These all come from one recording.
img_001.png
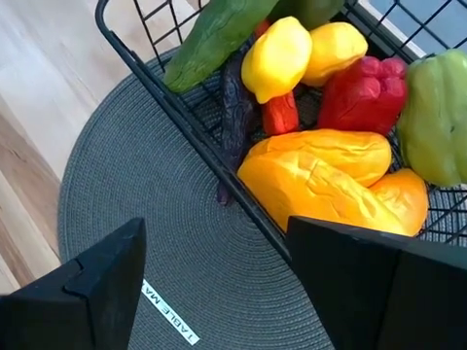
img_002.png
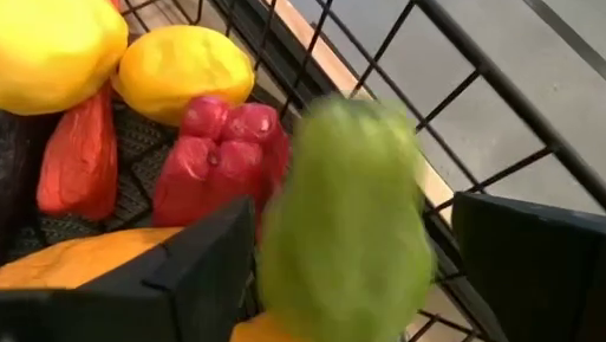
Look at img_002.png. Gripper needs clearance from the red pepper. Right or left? right
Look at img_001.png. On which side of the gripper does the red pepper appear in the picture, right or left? right
